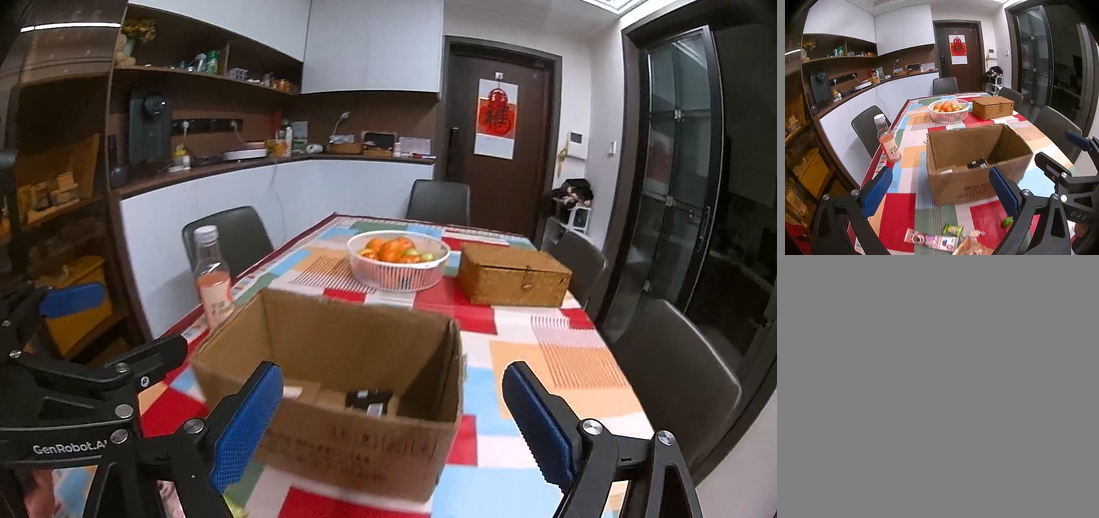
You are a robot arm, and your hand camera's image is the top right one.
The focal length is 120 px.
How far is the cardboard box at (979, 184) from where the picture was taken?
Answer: 22.8 cm
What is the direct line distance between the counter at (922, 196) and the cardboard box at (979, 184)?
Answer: 17.8 cm
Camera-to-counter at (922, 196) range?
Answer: 31.6 cm
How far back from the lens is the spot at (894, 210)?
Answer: 27.4 cm
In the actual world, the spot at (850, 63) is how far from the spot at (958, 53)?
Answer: 202.7 cm
